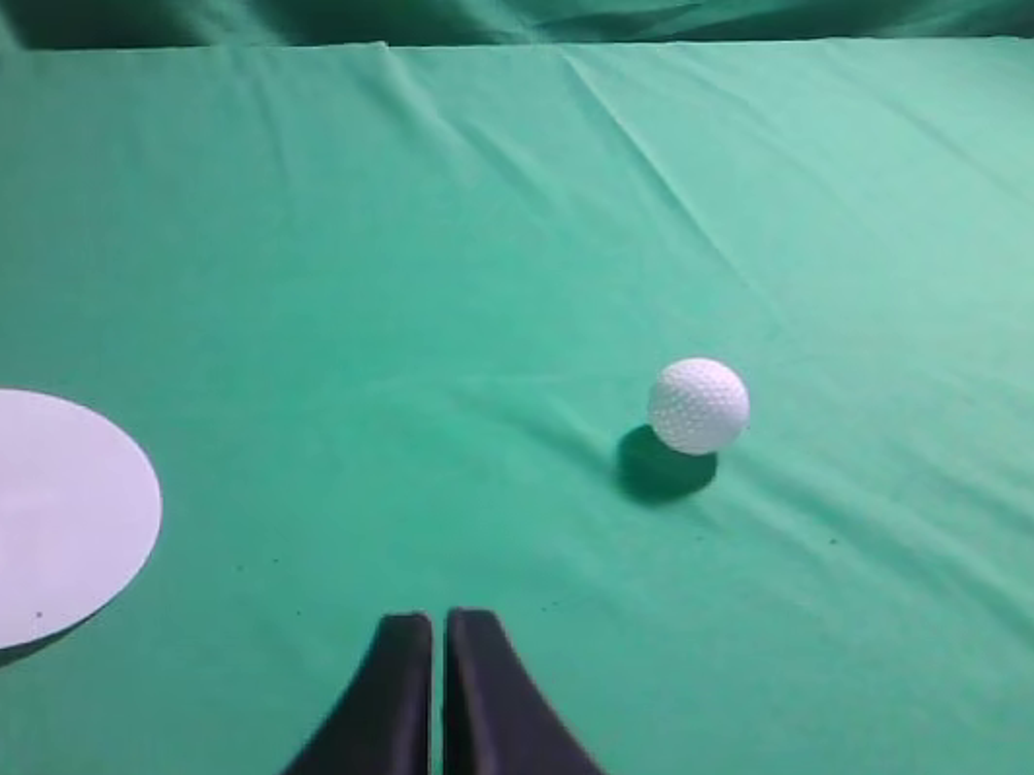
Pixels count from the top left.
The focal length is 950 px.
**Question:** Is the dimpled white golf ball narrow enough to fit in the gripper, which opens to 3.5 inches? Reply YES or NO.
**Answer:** YES

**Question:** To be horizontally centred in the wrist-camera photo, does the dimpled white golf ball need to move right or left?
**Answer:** Left

